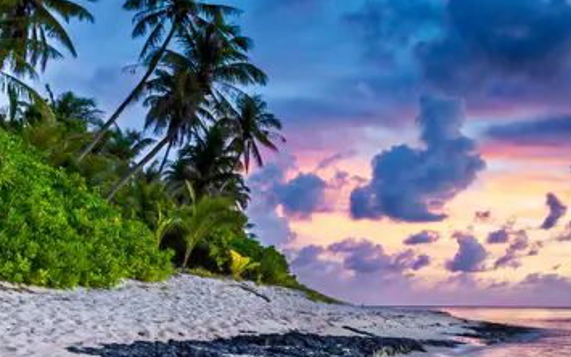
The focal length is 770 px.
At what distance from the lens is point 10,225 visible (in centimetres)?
1651

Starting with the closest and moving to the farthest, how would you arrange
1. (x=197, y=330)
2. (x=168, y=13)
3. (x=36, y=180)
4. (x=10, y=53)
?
(x=197, y=330)
(x=36, y=180)
(x=10, y=53)
(x=168, y=13)

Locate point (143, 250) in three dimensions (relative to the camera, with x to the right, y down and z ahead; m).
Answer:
(-4.16, 2.15, 24.12)

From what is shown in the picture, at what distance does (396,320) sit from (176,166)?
66.1 ft

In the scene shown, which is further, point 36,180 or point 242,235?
point 242,235

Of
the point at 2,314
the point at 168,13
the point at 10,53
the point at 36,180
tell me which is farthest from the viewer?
the point at 168,13

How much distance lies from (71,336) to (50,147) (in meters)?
15.4

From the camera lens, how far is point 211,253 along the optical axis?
118ft

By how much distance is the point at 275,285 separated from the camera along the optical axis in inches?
1531

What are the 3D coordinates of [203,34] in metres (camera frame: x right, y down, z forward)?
(-3.92, -7.12, 38.91)

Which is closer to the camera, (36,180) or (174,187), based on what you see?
(36,180)

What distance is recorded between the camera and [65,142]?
26.9 m

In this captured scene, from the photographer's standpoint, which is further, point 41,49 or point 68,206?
point 41,49

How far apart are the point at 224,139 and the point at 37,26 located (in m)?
14.8

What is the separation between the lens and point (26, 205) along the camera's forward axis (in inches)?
693

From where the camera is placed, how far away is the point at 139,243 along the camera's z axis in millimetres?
24009

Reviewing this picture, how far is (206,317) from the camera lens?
17.4m

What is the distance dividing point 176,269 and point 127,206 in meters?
3.06

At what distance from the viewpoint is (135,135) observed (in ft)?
176

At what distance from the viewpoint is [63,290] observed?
1743 centimetres

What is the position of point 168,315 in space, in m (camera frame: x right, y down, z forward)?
(-2.34, 2.82, 16.37)

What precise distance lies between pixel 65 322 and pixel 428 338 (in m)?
17.7

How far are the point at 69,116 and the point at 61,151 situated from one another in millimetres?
19638
